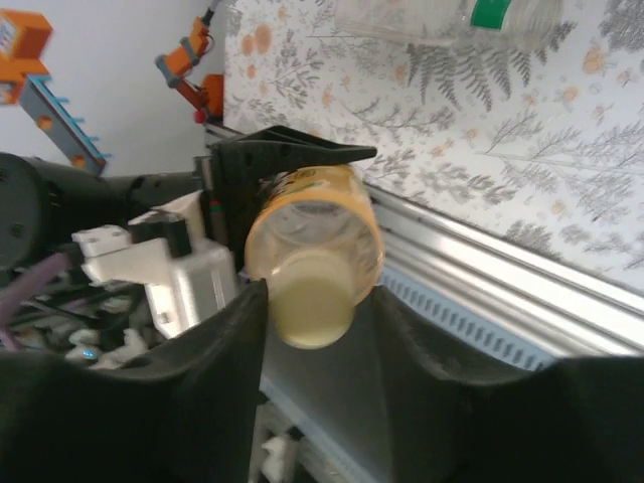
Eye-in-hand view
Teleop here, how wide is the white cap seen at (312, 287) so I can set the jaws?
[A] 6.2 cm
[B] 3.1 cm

[B] 3.1 cm

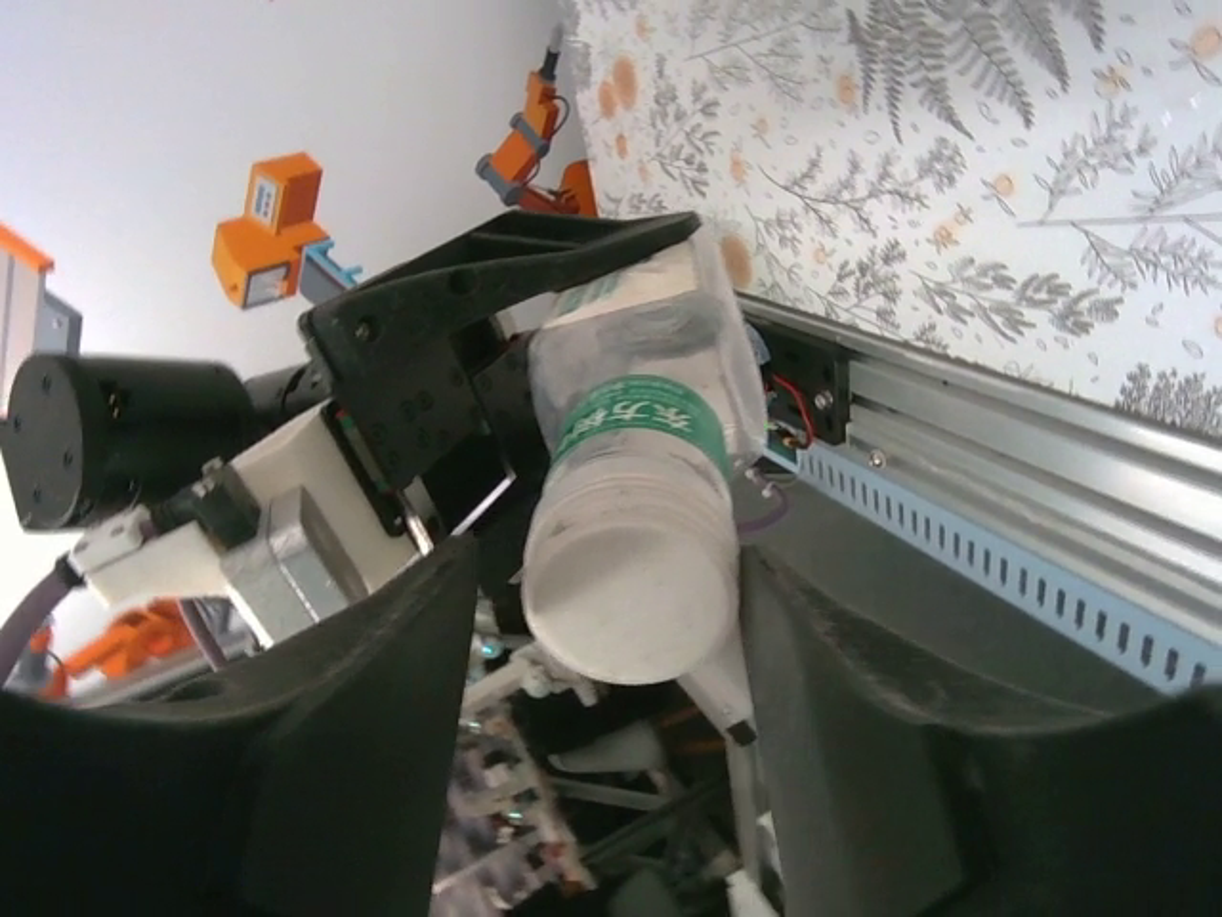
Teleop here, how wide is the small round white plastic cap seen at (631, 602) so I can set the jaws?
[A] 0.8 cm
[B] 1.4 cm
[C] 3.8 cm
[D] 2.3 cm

[C] 3.8 cm

